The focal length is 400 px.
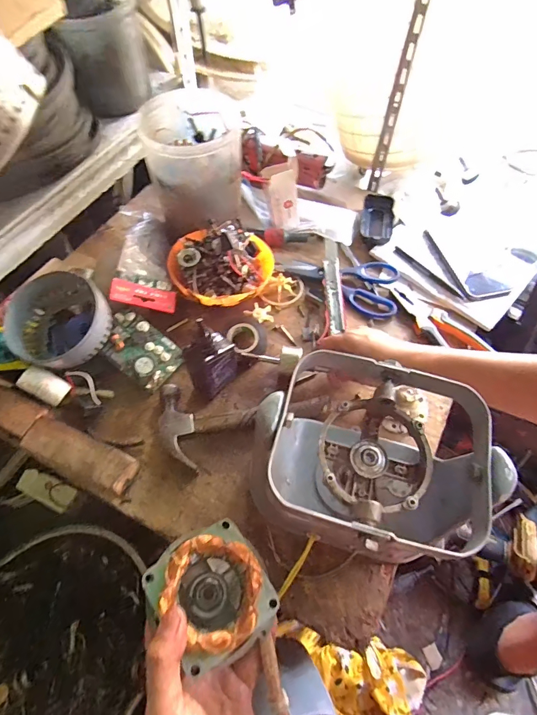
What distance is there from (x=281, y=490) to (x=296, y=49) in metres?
0.719

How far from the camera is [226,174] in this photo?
0.551 m

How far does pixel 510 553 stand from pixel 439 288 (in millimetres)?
427

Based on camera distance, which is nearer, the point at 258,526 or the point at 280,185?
the point at 258,526

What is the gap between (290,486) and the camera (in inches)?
16.12

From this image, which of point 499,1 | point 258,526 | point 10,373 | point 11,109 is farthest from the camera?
point 499,1

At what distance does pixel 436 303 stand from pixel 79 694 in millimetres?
702

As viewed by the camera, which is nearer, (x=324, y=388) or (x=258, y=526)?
(x=258, y=526)

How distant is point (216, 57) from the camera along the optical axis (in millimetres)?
789

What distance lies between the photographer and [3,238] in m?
0.532

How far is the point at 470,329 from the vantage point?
57.4 cm

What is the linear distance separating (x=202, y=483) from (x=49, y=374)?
0.740 ft

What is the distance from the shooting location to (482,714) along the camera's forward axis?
24.11 inches

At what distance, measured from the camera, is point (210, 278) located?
0.555 metres

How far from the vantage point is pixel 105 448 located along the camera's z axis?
44.6cm

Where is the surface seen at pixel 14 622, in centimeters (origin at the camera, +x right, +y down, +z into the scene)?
(-36.1, 37.7, 56.3)

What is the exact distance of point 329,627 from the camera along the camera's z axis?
39.1cm

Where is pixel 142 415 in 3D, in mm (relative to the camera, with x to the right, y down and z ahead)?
(-160, 74, 505)

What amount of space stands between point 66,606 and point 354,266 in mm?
675

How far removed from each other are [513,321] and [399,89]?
16.50 inches

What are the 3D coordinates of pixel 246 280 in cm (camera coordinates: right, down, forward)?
(-3.1, -10.6, 54.5)

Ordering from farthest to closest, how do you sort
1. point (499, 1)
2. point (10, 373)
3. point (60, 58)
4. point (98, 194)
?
point (499, 1) → point (98, 194) → point (60, 58) → point (10, 373)
